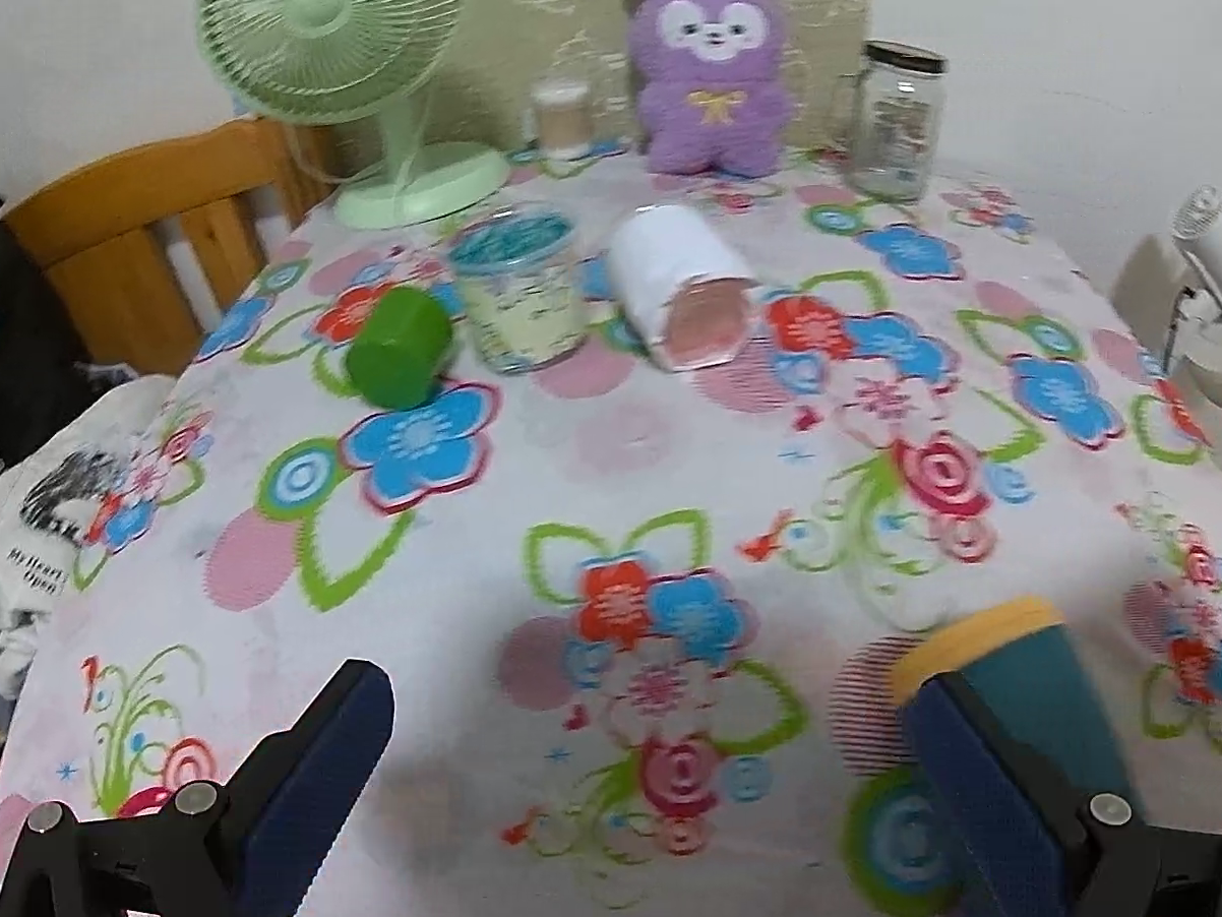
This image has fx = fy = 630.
**Which object lies further away from the lens, the white cup at (680, 287) or the purple plush toy?
A. the purple plush toy
B. the white cup**
A.

**How far is the small container at (562, 117) from the patterned cup at (518, 296)?
A. 9 inches
B. 3 inches
C. 14 inches
D. 5 inches**
C.

**I'm curious how wide the white cup at (680, 287) is.
A. 5 inches
B. 3 inches**
B.

**Is the small container or the green fan the nearer one?
A. the small container
B. the green fan**
B.

**What's the distance to the patterned cup at (518, 296) from the camera position?
A. 20 inches
B. 64 inches
C. 36 inches
D. 12 inches**
D.

**Which one is deeper in the image, the wooden chair or the green cup at (396, 348)?
A. the wooden chair
B. the green cup**
A.

